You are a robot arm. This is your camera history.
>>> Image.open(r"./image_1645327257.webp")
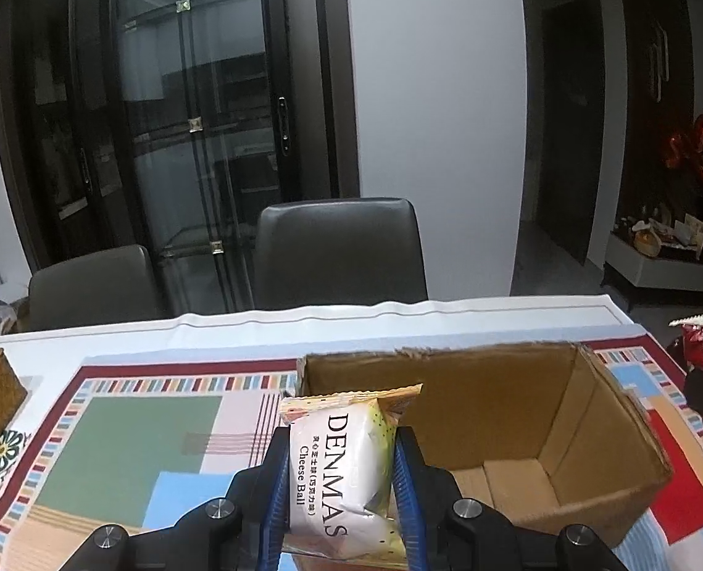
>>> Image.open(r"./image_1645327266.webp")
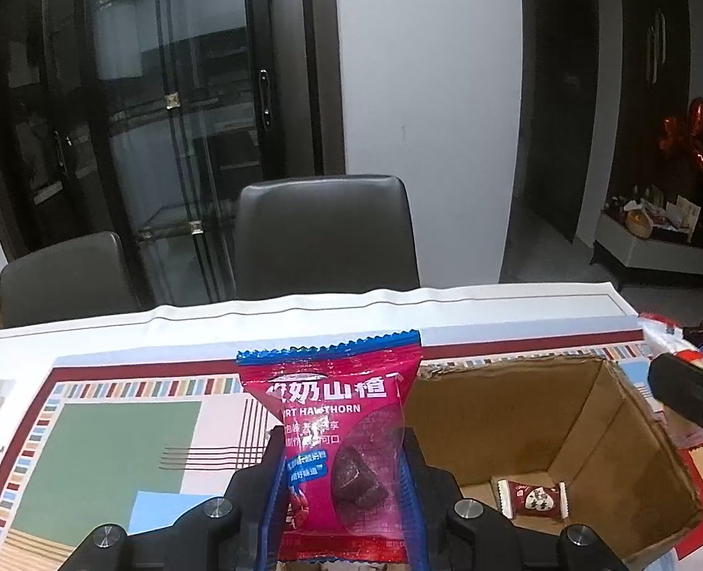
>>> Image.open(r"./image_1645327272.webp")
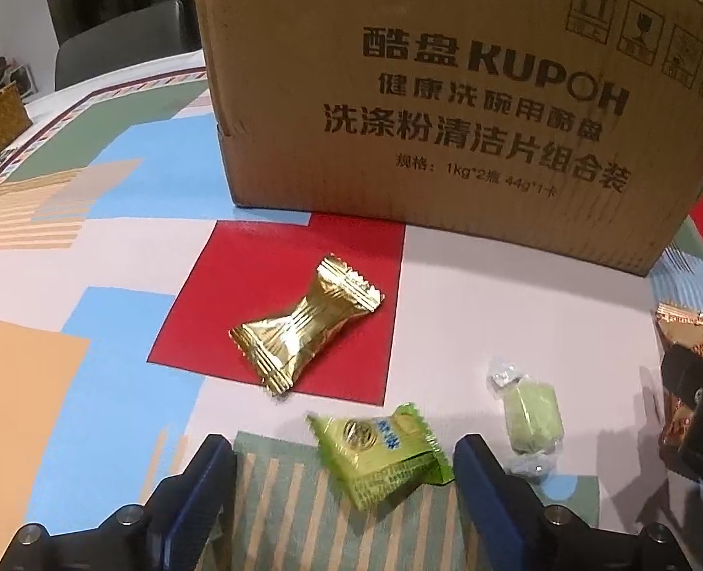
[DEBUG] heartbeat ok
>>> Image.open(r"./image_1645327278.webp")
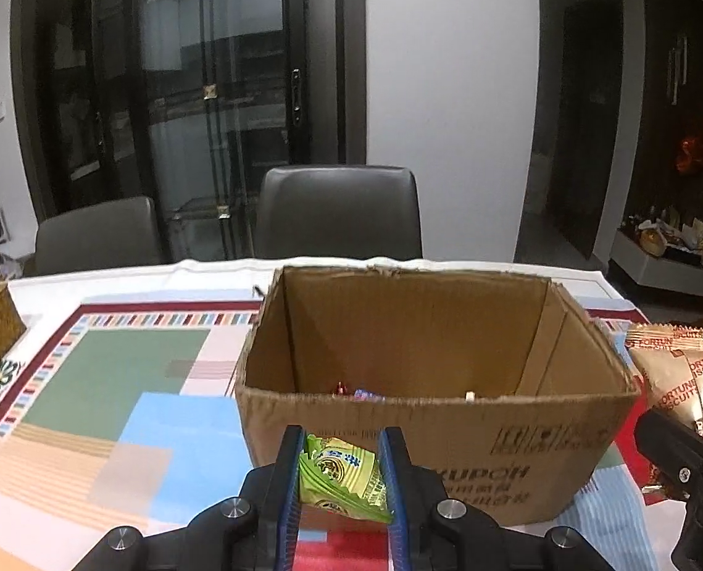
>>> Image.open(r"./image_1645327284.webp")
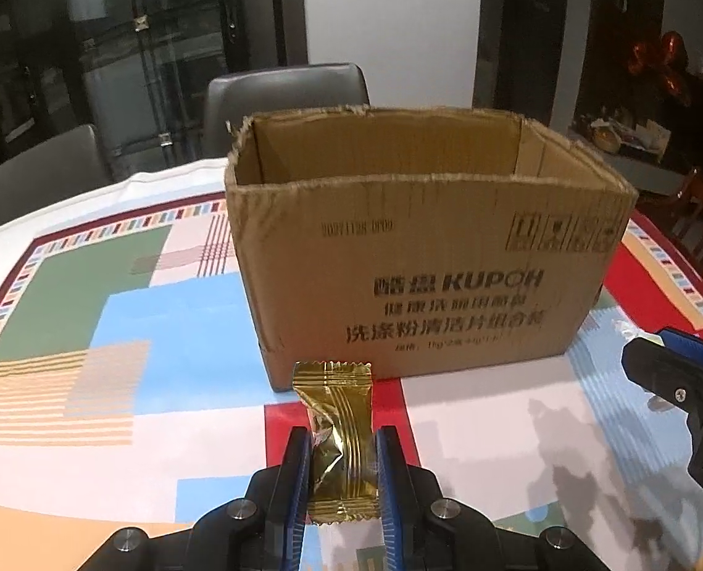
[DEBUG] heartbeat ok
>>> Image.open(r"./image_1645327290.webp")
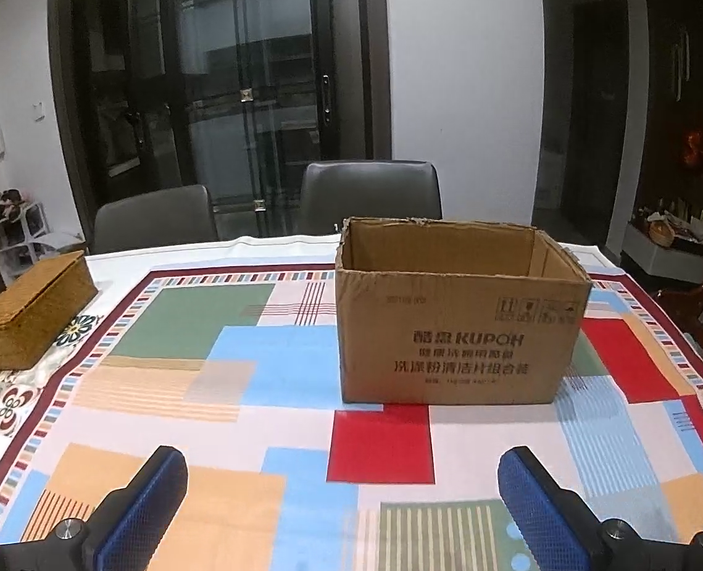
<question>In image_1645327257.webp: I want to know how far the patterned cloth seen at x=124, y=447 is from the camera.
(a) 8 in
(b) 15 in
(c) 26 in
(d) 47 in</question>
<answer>b</answer>
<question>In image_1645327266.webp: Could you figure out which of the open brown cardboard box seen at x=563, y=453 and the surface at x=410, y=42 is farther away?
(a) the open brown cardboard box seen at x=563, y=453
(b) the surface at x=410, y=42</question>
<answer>b</answer>
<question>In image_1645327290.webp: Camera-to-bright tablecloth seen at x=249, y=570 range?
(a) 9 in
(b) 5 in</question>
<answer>a</answer>
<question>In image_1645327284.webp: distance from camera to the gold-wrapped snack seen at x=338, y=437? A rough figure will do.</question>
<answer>4 in</answer>
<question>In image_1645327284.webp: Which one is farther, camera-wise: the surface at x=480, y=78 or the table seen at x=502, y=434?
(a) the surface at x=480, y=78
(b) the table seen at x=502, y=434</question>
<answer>a</answer>
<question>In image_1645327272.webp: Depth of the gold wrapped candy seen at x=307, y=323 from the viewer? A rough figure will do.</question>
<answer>5 in</answer>
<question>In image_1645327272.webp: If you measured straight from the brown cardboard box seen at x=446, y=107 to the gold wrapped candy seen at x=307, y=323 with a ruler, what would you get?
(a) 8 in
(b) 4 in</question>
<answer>b</answer>
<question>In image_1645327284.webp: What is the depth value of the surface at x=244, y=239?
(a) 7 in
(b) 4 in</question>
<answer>a</answer>
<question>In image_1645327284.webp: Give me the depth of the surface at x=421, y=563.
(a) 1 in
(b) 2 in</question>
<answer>b</answer>
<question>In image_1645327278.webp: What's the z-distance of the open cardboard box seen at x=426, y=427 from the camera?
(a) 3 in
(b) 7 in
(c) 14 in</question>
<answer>b</answer>
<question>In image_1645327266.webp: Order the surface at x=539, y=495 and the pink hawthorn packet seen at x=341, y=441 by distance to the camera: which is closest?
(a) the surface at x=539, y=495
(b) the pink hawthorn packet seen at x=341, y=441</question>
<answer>b</answer>
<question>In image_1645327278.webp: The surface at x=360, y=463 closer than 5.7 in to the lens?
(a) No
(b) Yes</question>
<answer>b</answer>
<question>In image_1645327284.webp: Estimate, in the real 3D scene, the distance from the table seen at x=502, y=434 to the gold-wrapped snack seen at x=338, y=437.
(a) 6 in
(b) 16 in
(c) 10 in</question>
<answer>a</answer>
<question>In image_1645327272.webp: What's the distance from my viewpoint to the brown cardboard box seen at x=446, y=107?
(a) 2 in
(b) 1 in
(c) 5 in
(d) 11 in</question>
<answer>c</answer>
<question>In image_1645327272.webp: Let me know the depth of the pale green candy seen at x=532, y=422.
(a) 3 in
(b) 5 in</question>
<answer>b</answer>
